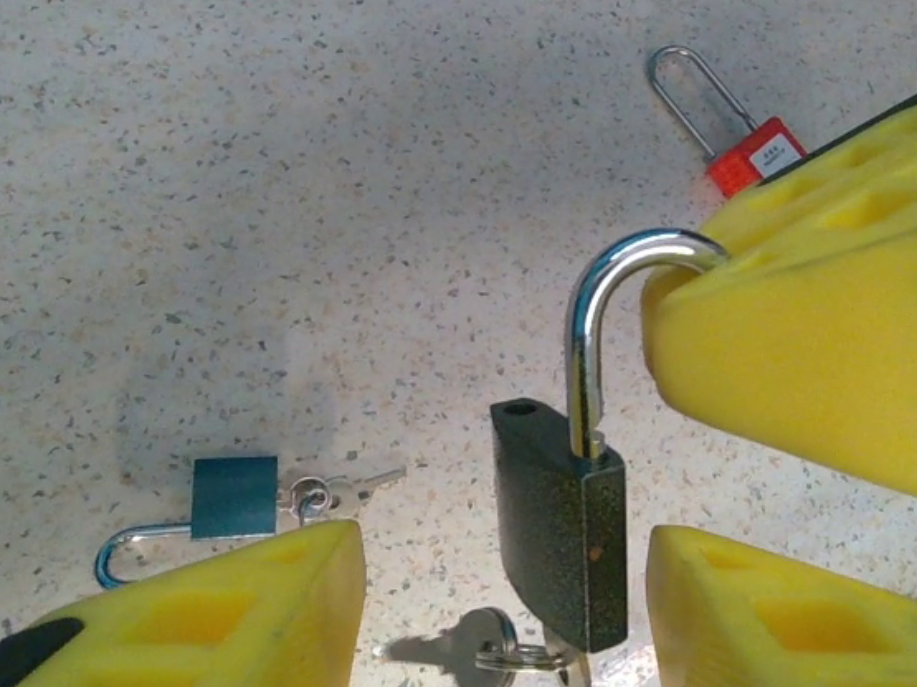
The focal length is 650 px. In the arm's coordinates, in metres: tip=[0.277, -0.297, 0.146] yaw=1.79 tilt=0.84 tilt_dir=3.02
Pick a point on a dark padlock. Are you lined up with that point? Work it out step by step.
Dark padlock: pixel (562, 522)
Spot straight below the gripper: (365, 540)
Gap right in the picture ≈ 0.007 m
Gap up in the picture ≈ 0.005 m
Picture right, in the arm's axes = (cos(yaw), sin(yaw)) = (cos(1.79), sin(1.79)) = (-0.217, 0.976)
Picture up, in the arm's axes = (-sin(yaw), cos(yaw)) = (-0.976, -0.217)
Move = gap right * picture right + gap up * picture up = 0.007 * (-0.217, 0.976) + 0.005 * (-0.976, -0.217) = (-0.006, 0.006) m
Target = tip + move = (0.277, -0.297) + (-0.006, 0.006) = (0.271, -0.291) m
Length of the move = sqrt((-0.006)^2 + 0.006^2) = 0.008 m
Lined up (within 0.02 m)? 0.008 < 0.02, so yes
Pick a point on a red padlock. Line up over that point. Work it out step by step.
Red padlock: pixel (744, 157)
Spot straight below the gripper: (365, 540)
Gap right in the picture ≈ 0.154 m
Gap up in the picture ≈ 0.162 m
Picture right, in the arm's axes = (cos(yaw), sin(yaw)) = (cos(1.79), sin(1.79)) = (-0.217, 0.976)
Picture up, in the arm's axes = (-sin(yaw), cos(yaw)) = (-0.976, -0.217)
Move = gap right * picture right + gap up * picture up = 0.154 * (-0.217, 0.976) + 0.162 * (-0.976, -0.217) = (-0.192, 0.115) m
Target = tip + move = (0.277, -0.297) + (-0.192, 0.115) = (0.085, -0.182) m
Length of the move = sqrt((-0.192)^2 + 0.115^2) = 0.224 m
Lined up before the move (within 0.02 m)? 0.224 >= 0.02, so no
